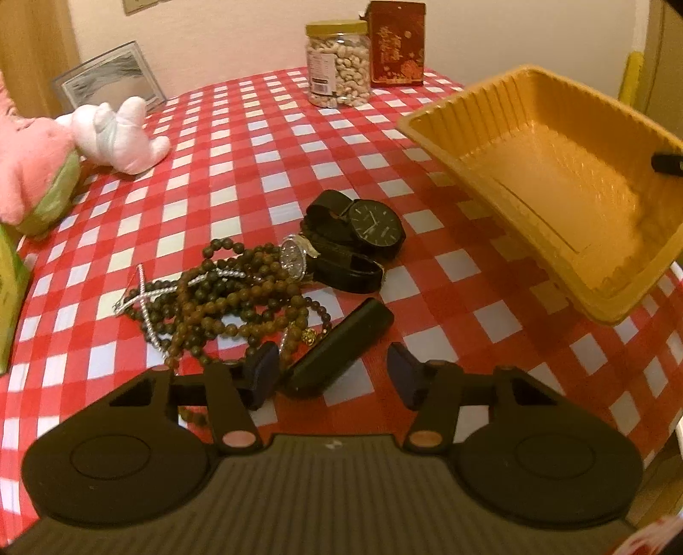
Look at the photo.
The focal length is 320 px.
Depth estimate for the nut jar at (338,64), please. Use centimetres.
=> Estimated at 38.5 cm.
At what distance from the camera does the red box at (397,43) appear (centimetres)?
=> That's 43.8 cm.
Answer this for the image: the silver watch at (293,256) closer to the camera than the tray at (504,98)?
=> yes
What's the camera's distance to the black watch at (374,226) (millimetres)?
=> The camera is 224 mm from the black watch at (374,226).
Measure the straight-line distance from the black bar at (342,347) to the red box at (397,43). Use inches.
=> It comes to 20.5 in.
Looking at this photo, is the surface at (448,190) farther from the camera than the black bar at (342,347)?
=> yes
